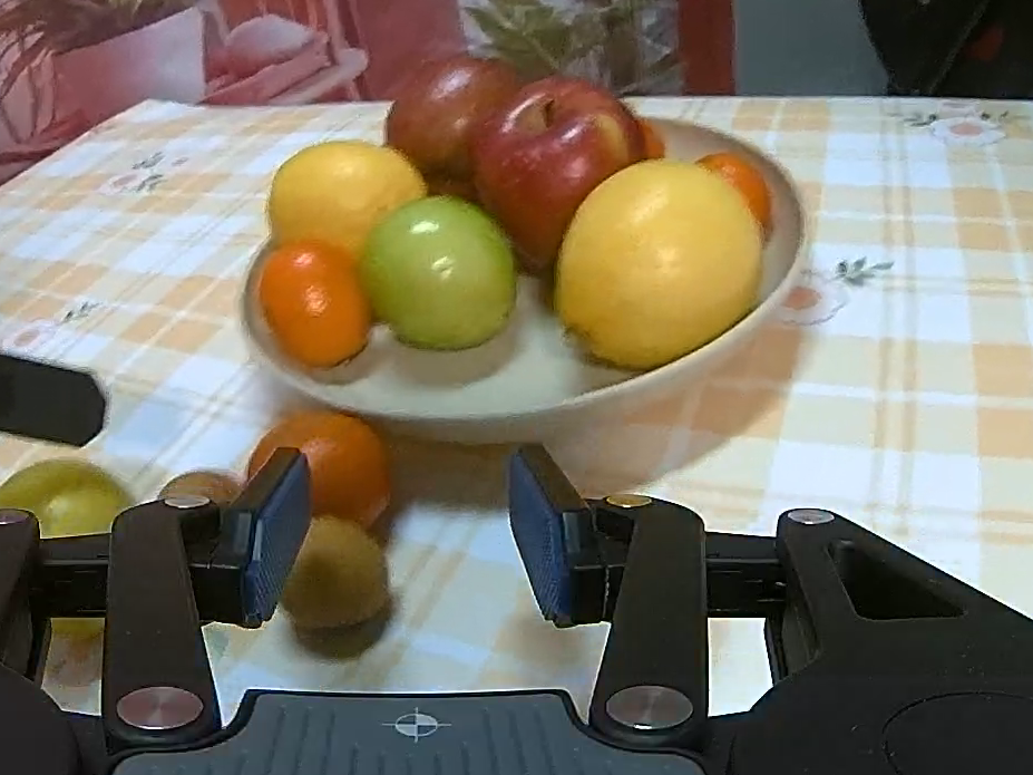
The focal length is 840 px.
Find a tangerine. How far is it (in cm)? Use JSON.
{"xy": [348, 457], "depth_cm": 19.8}
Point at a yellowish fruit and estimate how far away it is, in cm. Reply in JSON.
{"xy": [658, 267], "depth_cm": 20.8}
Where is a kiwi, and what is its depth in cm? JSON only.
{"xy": [335, 583], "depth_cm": 17.5}
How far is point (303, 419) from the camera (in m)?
0.211
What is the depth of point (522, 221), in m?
0.262
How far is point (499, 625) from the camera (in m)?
0.175
